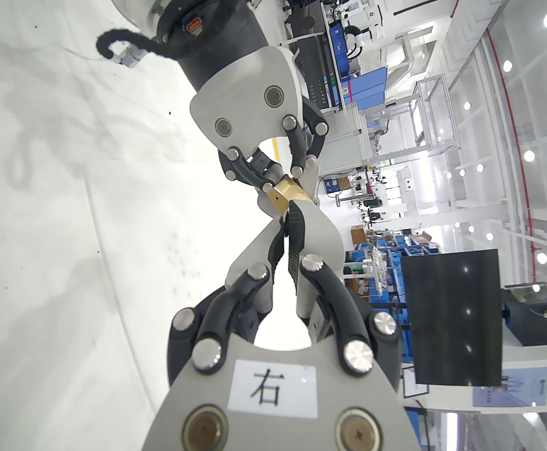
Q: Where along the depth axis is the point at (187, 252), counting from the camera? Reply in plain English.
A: Estimated at 27.2 cm.
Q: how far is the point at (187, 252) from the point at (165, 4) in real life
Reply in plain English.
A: About 24.5 cm, straight-line.
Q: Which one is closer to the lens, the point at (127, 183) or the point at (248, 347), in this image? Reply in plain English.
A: The point at (248, 347) is nearer the lens.
